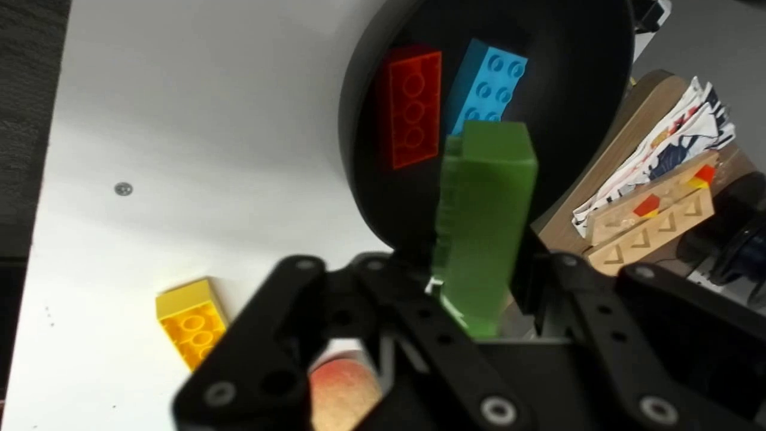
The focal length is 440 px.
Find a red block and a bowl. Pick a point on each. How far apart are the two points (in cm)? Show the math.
Red block: at (415, 111), depth ≈ 23.7 cm
Bowl: at (568, 96), depth ≈ 25.7 cm
Gap across the image ≈ 9.2 cm
Depth gap = 25.7 - 23.7 = 2.0 cm
Straight-line distance = sqrt(gap across the image^2 + depth gap^2) = sqrt(9.2^2 + 2.0^2) = 9.4 cm
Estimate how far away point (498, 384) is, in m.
0.072
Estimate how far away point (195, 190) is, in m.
0.234
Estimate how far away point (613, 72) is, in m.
0.233
